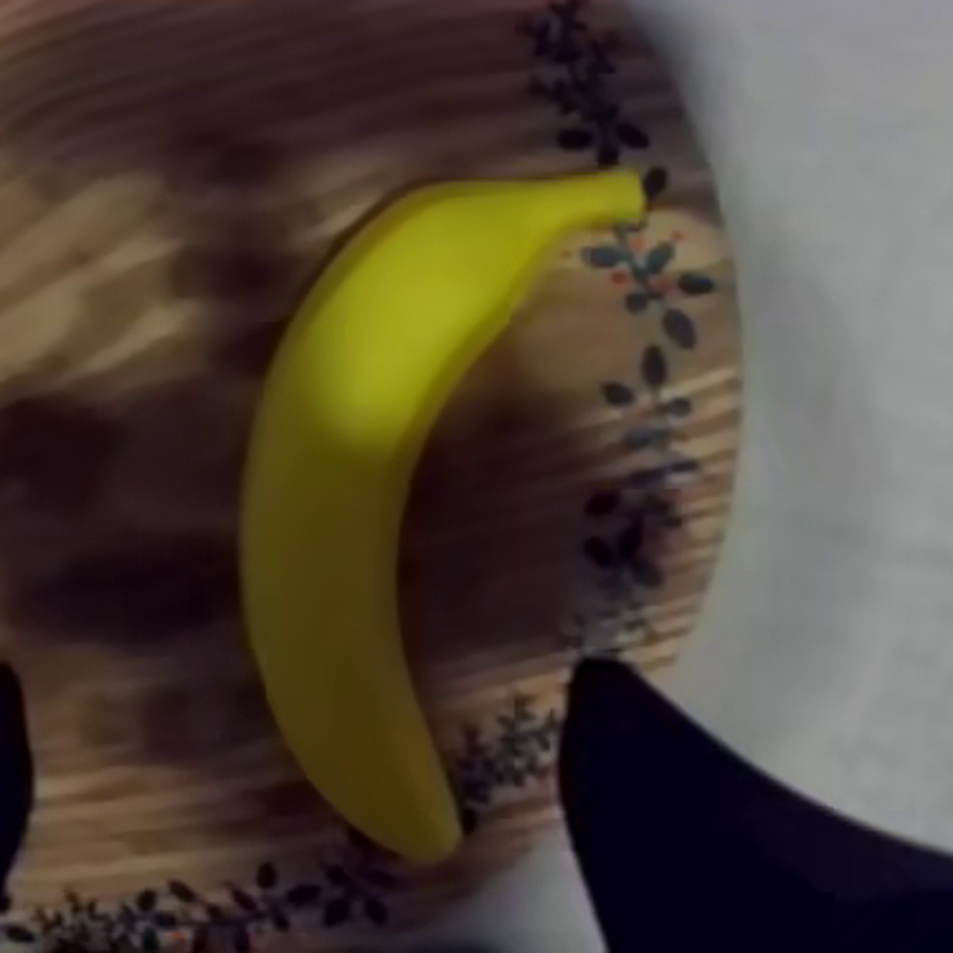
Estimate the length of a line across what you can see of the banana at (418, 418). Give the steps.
Physical size ~ 12.3 cm
Edges: (312, 781), (487, 182)
Size in pixels = sqrt((487 - 312)**2 + (781 - 182)**2) = 624 px
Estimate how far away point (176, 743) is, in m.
0.224
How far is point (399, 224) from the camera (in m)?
0.177
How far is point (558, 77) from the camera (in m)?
0.188
